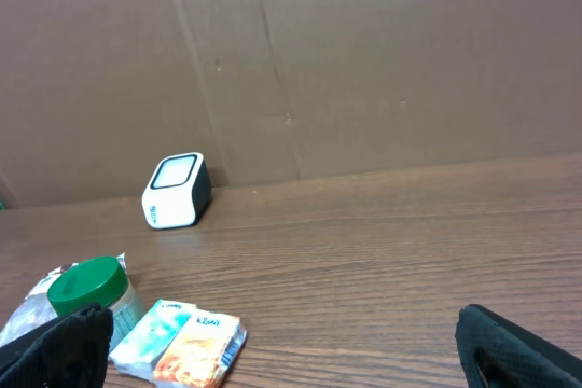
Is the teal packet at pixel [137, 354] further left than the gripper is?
Yep.

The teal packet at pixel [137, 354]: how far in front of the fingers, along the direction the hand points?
14.8cm.

